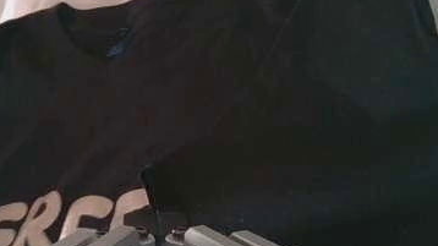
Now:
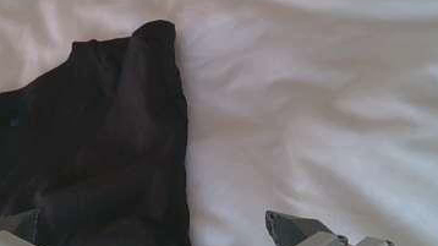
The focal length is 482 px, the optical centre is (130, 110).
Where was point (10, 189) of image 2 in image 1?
[118, 149]
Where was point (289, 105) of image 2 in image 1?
out of view
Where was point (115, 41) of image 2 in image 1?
out of view
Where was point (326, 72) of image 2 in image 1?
out of view
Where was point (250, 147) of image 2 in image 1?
out of view
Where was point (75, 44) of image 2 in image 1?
out of view
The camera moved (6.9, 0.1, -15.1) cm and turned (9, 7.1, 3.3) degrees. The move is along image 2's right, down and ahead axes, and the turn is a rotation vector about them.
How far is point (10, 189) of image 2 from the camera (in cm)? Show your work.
In image 1: (118, 149)
Lens distortion: small
Corrected for the turn = (118, 149) rotated by (-9, -7.1, -3.3) degrees = (61, 230)
Shift in x = 61 − 10 = 51 px
Pixels from centre = 61 − 130 = -69 px
Depth = (focal length × move right − pixels from centre × move ahead) / shift = (482 × 6.9 − (-69) × (-15.1)) / 51 = (3325.8 − 1041.9) / 51 = 2283.9 / 51 = 44.8 cm
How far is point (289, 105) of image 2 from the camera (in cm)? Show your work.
In image 1: out of view, so can't triangulate
Estimated depth ≈ 33.5 cm
